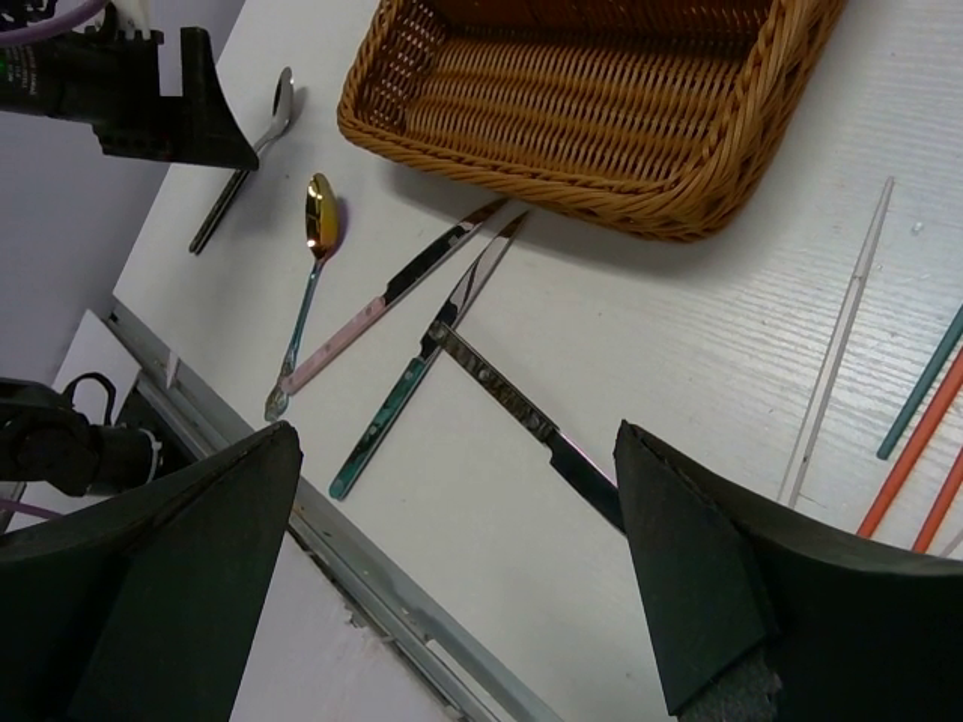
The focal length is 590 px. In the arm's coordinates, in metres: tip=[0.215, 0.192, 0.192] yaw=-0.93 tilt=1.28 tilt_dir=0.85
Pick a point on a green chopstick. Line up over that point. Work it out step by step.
Green chopstick: pixel (911, 409)
Going straight down, the gripper lands at: (671, 501)
Offset right in the image ≈ 0.104 m
Offset up in the image ≈ 0.031 m
Image right, in the arm's axes = (cos(yaw), sin(yaw)) = (cos(-0.93), sin(-0.93)) = (0.598, -0.802)
Image up, in the arm's axes = (-sin(yaw), cos(yaw)) = (0.802, 0.598)
Move = offset right × image right + offset up × image up = 0.104 × (0.598, -0.802) + 0.031 × (0.802, 0.598) = (0.087, -0.065) m
Target = tip + move = (0.215, 0.192) + (0.087, -0.065) = (0.302, 0.127) m
Length of the move = √(0.087² + (-0.065)²) = 0.109 m
Lined up already (within 0.02 m)? 0.109 ≥ 0.02, so no
